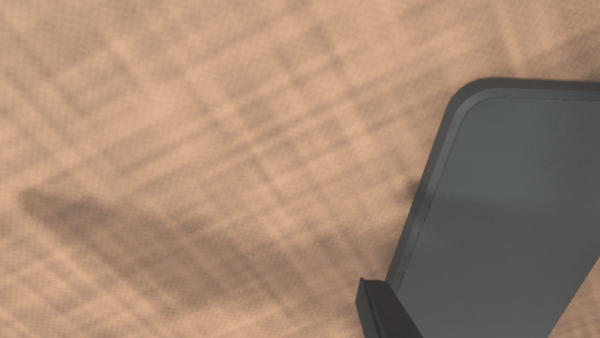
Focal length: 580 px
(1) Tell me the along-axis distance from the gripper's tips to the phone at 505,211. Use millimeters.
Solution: 42 mm
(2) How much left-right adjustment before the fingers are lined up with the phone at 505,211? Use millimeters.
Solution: 112 mm right
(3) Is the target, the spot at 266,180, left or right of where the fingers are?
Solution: Right
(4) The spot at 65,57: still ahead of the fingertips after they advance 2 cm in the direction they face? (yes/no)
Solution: Yes
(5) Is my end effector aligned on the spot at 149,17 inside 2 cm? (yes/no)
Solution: No
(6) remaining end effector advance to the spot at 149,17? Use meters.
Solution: 0.046 m
